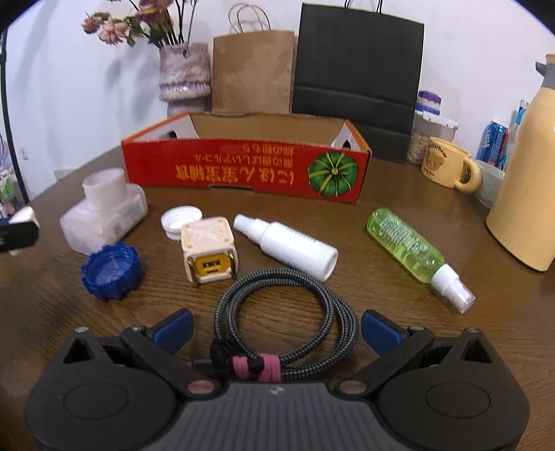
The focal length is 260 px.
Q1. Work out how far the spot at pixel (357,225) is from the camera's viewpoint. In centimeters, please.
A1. 27.5 cm.

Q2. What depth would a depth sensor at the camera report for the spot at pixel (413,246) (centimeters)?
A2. 20.4 cm.

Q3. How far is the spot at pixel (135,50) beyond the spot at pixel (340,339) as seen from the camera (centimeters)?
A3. 37.1 cm.

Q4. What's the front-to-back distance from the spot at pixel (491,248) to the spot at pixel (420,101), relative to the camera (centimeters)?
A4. 15.1 cm.

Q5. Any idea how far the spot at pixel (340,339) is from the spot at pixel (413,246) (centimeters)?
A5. 11.1 cm.

